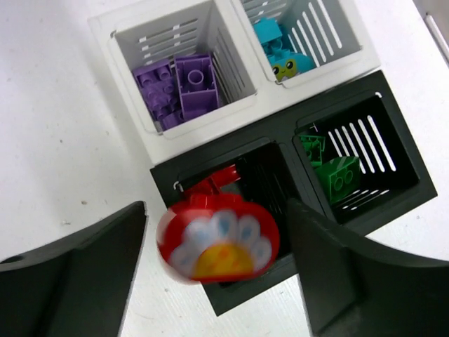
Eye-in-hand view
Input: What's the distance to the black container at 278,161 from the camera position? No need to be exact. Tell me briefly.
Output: Approximately 204 millimetres.
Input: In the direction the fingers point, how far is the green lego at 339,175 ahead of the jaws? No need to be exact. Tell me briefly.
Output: Looks like 79 millimetres.
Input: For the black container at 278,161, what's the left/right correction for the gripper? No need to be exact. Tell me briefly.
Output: Roughly 44 millimetres right for the black container at 278,161.
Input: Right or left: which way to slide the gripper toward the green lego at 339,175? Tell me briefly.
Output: The answer is right.
